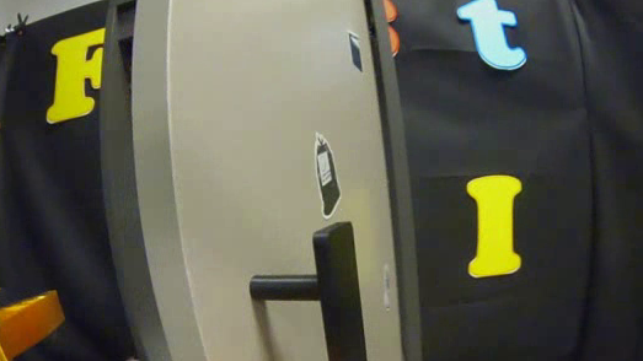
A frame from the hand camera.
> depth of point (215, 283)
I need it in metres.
Roughly 0.120m from the viewpoint.
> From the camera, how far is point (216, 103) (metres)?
I'd say 0.136m.
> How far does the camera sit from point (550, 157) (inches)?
It's 37.7in away.
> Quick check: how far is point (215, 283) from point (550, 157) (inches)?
roughly 42.2in
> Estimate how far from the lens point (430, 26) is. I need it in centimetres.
Close to 97.7cm.
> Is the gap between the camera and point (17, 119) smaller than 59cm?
No
